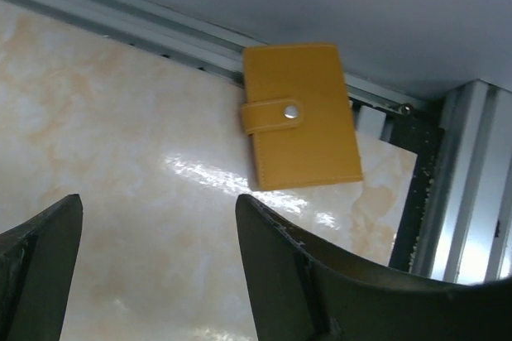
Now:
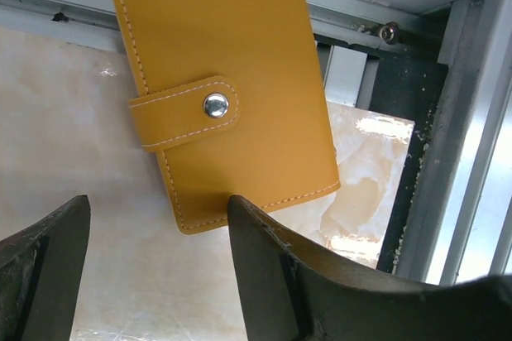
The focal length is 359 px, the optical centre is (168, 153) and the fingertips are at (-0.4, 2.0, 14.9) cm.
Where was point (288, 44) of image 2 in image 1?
[332, 90]
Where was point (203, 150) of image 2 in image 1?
[280, 138]
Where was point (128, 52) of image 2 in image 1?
[246, 80]
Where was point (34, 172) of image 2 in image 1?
[179, 141]
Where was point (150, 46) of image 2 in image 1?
[258, 78]
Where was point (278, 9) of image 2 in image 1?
[327, 72]
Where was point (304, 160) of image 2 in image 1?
[340, 155]
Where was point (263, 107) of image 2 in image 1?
[316, 120]
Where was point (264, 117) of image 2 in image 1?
[316, 126]
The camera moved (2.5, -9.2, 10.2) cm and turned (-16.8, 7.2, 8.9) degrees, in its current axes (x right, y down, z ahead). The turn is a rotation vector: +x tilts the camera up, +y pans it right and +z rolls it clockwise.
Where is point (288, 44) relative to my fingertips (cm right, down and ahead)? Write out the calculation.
In image 1: (332, 90)
Lens distortion: small
Without the rotation = (332, 90) rotated by (16.8, -7.2, -8.9) degrees = (274, -45)
Shift in y = -45 − 44 = -89 px
Pixels from centre = -45 − 153 = -198 px
Depth = (focal length × move down − pixels from centre × move ahead) / shift = (359 × (-9.2) − (-198) × 10.2) / (-89) = (-3302.8 − (-2019.6)) / (-89) = -1283.2 / (-89) = 14.4 cm
Right of the camera = (x − centre x) × depth / focal length = (288 − 168) × 14.4 / 359 = 4.8 cm
Down from the camera = (y − centre y) × depth / focal length = (44 − 153) × 14.4 / 359 = -4.4 cm
Offset = (right, down, depth) − fingertips = (4.8, -4.4, 14.4) − (-0.4, 2.0, 14.9) = (5.2, -6.4, -0.5) cm
Between the fingers? no
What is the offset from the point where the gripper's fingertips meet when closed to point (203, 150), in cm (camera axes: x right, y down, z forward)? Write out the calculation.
In image 1: (280, 138)
Lens distortion: small
Without the rotation = (280, 138) rotated by (16.8, -7.2, -8.9) degrees = (225, 16)
Shift in y = 16 − 150 = -134 px
Pixels from centre = 16 − 153 = -137 px
Depth = (focal length × move down − pixels from centre × move ahead) / shift = (359 × (-9.2) − (-137) × 10.2) / (-134) = (-3302.8 − (-1397.4)) / (-134) = -1905.4 / (-134) = 14.2 cm
Right of the camera = (x − centre x) × depth / focal length = (203 − 168) × 14.2 / 359 = 1.4 cm
Down from the camera = (y − centre y) × depth / focal length = (150 − 153) × 14.2 / 359 = -0.1 cm
Offset = (right, down, depth) − fingertips = (1.4, -0.1, 14.2) − (-0.4, 2.0, 14.9) = (1.8, -2.1, -0.7) cm
Between the fingers? no
